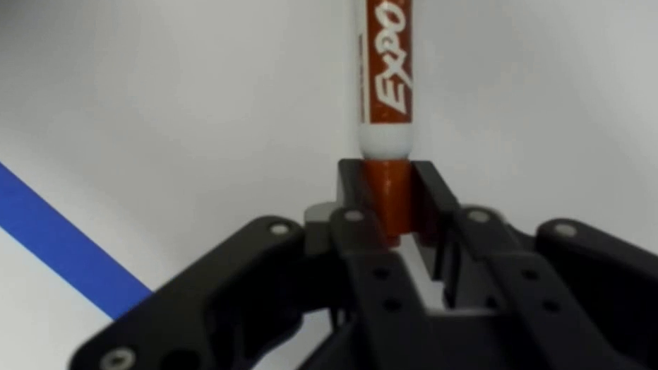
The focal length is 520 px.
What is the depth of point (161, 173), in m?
0.203
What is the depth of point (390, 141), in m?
0.155
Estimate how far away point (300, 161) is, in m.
0.198
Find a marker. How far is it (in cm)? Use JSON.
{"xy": [390, 97], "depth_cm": 15.6}
